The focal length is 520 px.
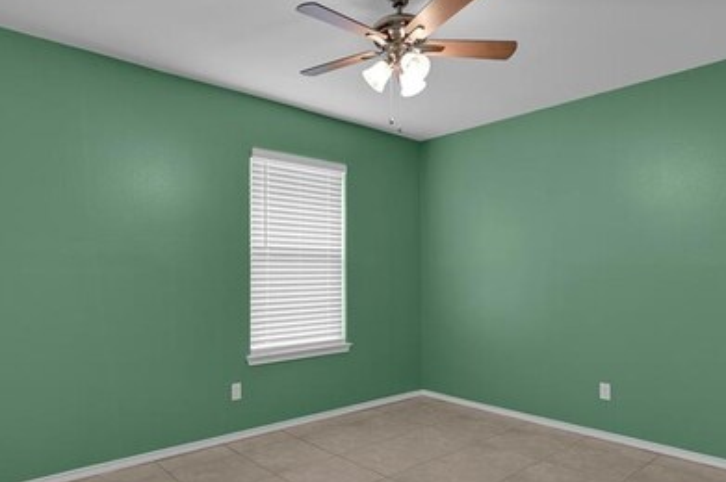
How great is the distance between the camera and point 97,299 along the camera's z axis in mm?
3210

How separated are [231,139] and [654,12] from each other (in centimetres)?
282

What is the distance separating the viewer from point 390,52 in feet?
8.33

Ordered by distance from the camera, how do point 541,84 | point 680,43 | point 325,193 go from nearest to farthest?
point 680,43, point 541,84, point 325,193

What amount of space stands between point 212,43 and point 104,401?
2.32 meters

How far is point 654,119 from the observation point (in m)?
3.74

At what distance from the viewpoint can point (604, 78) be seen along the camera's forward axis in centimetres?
375

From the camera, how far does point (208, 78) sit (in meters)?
3.71

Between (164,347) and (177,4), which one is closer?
(177,4)

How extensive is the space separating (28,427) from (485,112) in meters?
4.00

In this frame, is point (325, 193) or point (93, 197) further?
point (325, 193)

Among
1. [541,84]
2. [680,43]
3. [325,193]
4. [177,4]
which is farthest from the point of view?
[325,193]

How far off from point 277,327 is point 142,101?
1949 millimetres

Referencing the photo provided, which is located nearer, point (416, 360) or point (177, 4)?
point (177, 4)

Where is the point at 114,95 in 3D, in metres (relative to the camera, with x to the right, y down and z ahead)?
(-1.61, -0.94, 3.34)

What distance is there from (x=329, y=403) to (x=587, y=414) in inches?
82.3

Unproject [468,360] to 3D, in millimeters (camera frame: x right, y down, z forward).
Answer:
(992, 1133, 4846)

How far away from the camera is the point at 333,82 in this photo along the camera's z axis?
3776 mm

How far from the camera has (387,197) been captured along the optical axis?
199 inches

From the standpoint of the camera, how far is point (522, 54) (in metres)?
3.33

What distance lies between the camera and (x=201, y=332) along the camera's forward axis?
3687 millimetres

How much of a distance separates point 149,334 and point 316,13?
2.39m

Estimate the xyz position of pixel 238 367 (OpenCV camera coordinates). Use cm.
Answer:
(-95, 97, 387)
